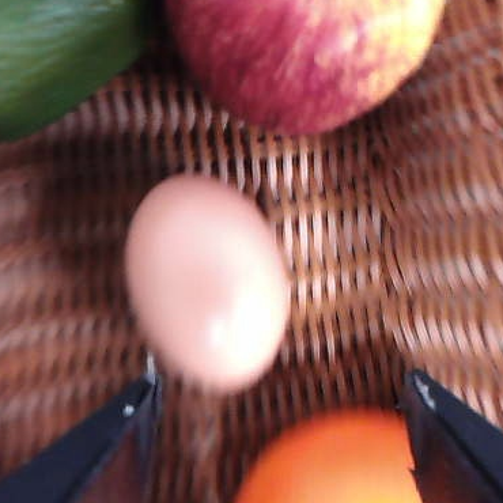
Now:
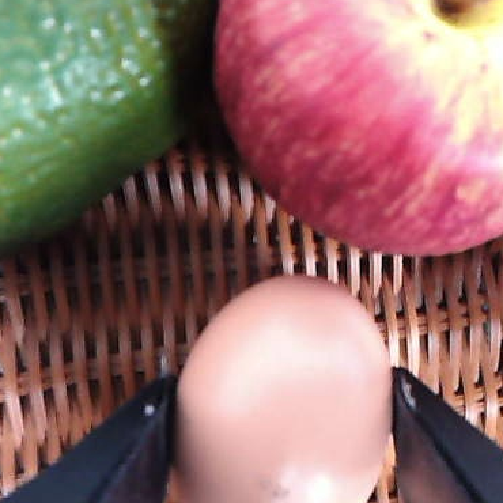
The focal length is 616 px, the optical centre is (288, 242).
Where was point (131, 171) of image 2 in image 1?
[105, 77]
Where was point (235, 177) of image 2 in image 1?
[181, 94]
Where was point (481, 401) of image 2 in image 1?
[368, 265]
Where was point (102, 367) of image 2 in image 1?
[83, 241]
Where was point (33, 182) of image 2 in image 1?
[43, 68]
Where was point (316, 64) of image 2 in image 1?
out of view
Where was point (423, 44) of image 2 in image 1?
out of view
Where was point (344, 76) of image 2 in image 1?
out of view
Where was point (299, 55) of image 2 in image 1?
out of view
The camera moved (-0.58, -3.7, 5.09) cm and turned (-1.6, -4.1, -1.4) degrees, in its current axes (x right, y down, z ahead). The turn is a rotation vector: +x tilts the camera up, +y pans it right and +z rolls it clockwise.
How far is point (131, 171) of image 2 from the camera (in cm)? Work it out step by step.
Same point in image 1: (105, 77)
Lens distortion: small
Corrected for the turn = (105, 77) rotated by (1.6, 4.1, 1.4) degrees = (155, 58)
Parallax in y = 58 − 171 = -113 px
Pixels from centre = 58 − 242 = -184 px
Depth = (focal length × move down − pixels from centre × move ahead) / parallax = (616 × (-3.7) − (-184) × 5.09) / (-113) = (-2279.2 − (-936.56)) / (-113) = -1342.64 / (-113) = 11.9 cm
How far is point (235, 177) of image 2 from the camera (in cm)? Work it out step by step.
Same point in image 1: (181, 94)
Lens distortion: small
Corrected for the turn = (181, 94) rotated by (1.6, 4.1, 1.4) degrees = (229, 75)
Parallax in y = 75 − 177 = -102 px
Pixels from centre = 75 − 242 = -167 px
Depth = (focal length × move down − pixels from centre × move ahead) / parallax = (616 × (-3.7) − (-167) × 5.09) / (-102) = (-2279.2 − (-850.03)) / (-102) = -1429.17 / (-102) = 14.0 cm
